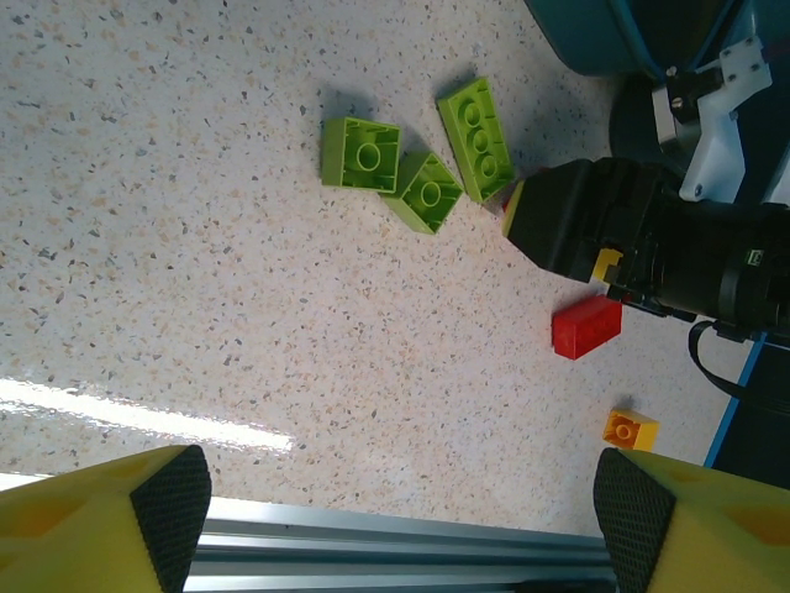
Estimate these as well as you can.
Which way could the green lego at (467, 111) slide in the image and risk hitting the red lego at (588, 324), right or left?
right
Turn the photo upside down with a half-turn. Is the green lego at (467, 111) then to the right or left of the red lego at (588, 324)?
right
